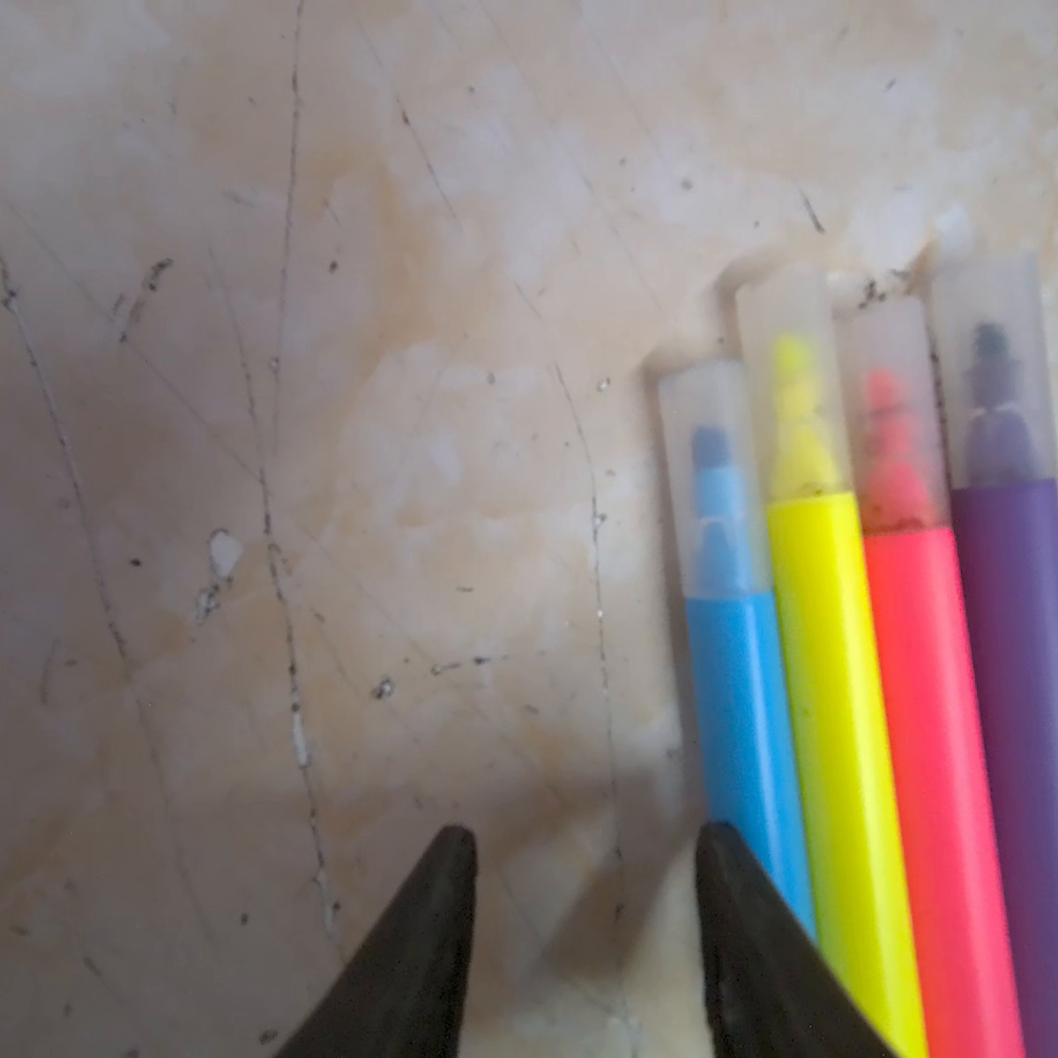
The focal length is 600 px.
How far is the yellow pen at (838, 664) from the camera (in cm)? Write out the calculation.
Actual size: about 1.4 cm
Edges: (786, 671), (876, 659)
Size in the image = sqrt((876 - 786)^2 + (671 - 659)^2) = 91 px
Depth = focal length * actual size / size in the image = 600 * 1.4 / 91 = 9.2 cm
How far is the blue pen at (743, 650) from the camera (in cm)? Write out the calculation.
Actual size: about 1.5 cm
Edges: (691, 658), (780, 646)
Size in the image = sqrt((780 - 691)^2 + (658 - 646)^2) = 90 px
Depth = focal length * actual size / size in the image = 600 * 1.5 / 90 = 10.0 cm
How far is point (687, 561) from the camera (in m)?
0.102
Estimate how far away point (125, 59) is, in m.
0.105
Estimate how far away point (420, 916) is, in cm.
7.4
